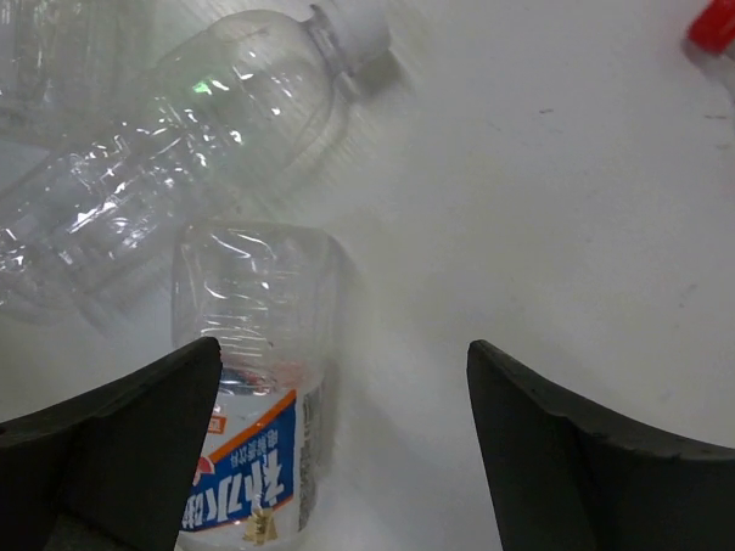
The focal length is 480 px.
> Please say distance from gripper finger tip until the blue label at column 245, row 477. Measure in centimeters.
9.0 cm.
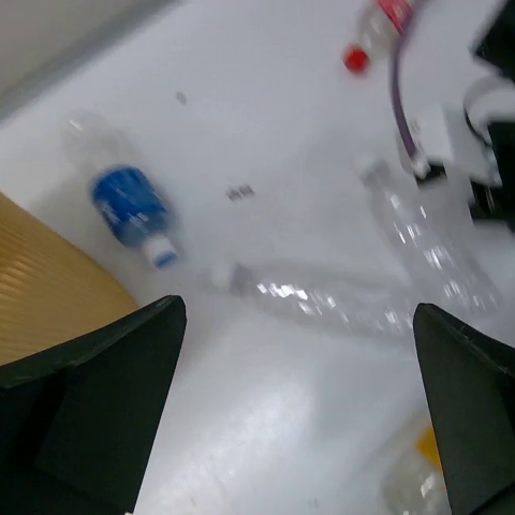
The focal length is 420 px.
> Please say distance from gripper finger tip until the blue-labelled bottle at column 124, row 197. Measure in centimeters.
36.1 cm.
